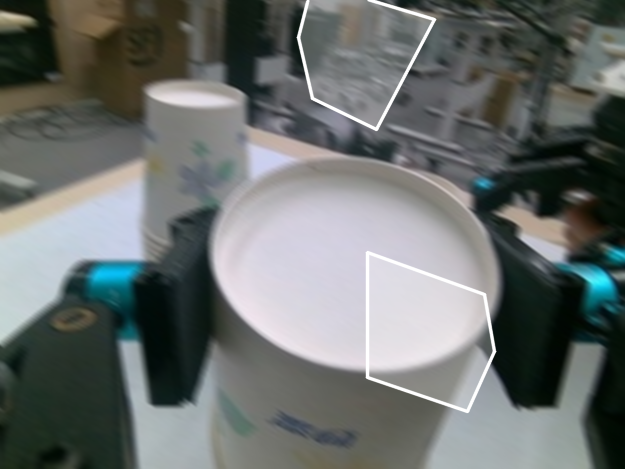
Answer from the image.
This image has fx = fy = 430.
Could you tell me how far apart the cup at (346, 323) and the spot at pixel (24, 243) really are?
~15.8 in
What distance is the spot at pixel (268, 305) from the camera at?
Looks like 2.9 in.
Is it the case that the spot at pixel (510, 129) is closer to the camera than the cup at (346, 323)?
nope
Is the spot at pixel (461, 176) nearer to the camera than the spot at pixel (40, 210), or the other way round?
The spot at pixel (40, 210) is the nearer one.
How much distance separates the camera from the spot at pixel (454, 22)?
About 56.1 in.
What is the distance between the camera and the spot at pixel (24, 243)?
14.7 in from the camera.
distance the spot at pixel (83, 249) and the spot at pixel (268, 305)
14.3 in or so.
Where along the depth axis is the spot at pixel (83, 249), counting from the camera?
Its depth is about 14.9 in.
